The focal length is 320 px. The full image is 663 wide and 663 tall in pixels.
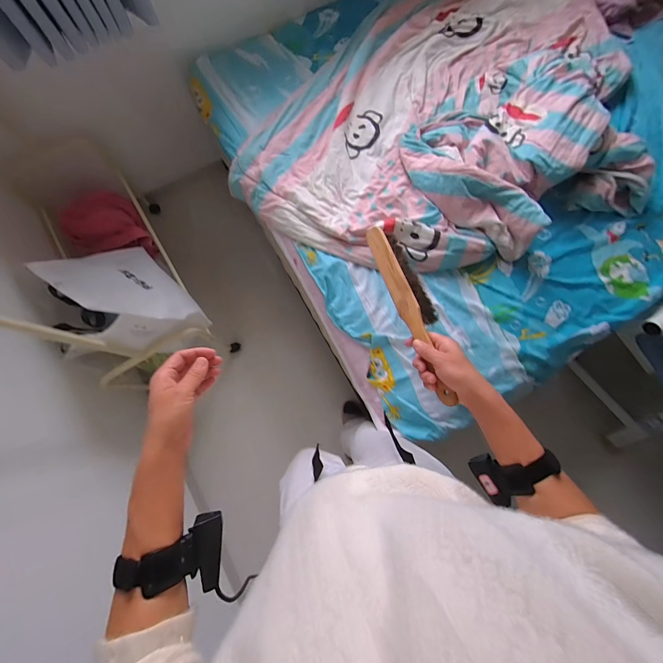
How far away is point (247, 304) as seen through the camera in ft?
4.87

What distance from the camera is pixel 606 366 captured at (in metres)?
1.19

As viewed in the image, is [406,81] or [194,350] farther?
[406,81]

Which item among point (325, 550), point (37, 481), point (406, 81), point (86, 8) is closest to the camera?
point (325, 550)

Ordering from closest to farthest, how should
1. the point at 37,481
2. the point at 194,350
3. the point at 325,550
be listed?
1. the point at 325,550
2. the point at 194,350
3. the point at 37,481

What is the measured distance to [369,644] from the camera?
19.9 cm

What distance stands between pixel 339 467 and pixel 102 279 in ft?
2.83

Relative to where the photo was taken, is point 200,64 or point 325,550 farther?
point 200,64

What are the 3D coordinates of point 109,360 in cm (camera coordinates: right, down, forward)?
(-76.5, 9.9, 110.3)

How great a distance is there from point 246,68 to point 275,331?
991mm

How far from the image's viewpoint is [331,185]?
1002 millimetres

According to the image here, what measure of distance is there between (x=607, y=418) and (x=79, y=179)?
2234 millimetres

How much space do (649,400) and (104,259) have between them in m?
1.86

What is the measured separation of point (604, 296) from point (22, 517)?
1409mm

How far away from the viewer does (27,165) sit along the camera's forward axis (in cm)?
107.9

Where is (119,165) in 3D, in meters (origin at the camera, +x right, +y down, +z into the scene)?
(-0.837, -0.657, 1.266)

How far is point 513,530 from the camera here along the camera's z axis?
243mm

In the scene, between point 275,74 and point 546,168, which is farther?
point 275,74

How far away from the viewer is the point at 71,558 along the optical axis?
1.777 ft

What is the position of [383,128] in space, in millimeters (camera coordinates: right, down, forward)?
(171, -660, 1044)

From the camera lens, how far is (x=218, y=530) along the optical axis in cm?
36.4

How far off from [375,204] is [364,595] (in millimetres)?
933

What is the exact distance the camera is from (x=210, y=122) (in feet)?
3.58
